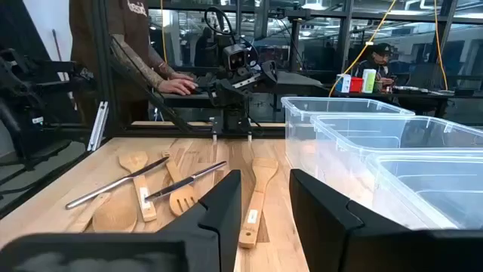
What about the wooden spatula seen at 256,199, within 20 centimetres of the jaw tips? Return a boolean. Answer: false
